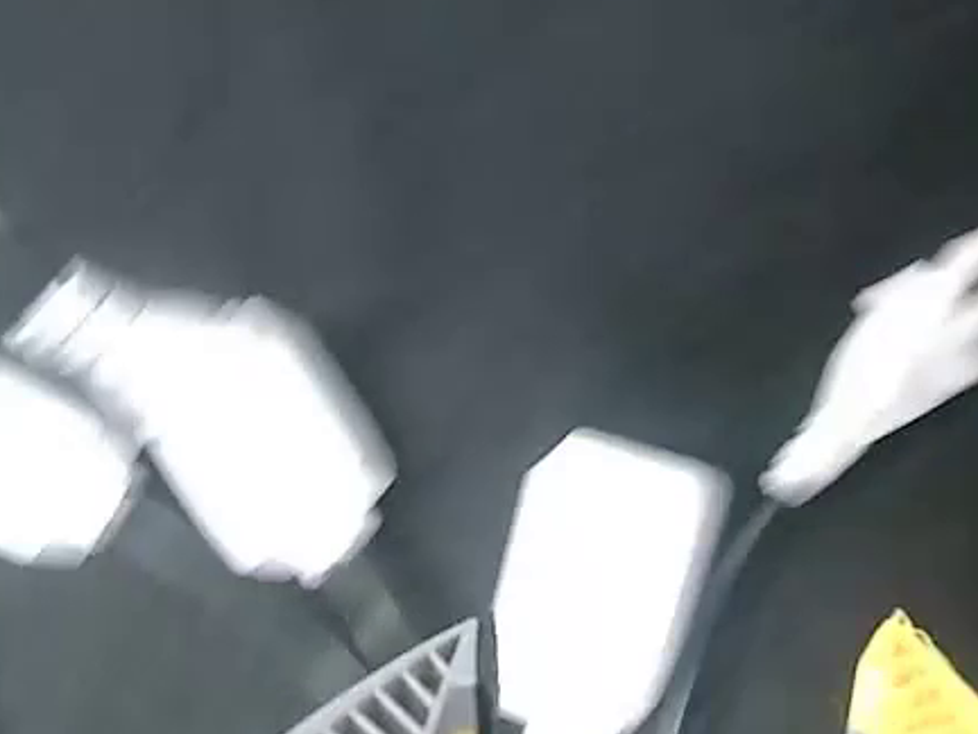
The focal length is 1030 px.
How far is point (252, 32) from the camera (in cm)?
25.1
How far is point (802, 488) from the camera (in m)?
0.19
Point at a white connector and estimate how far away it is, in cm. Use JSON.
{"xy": [924, 338], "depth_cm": 18.4}
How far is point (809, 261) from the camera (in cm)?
19.6
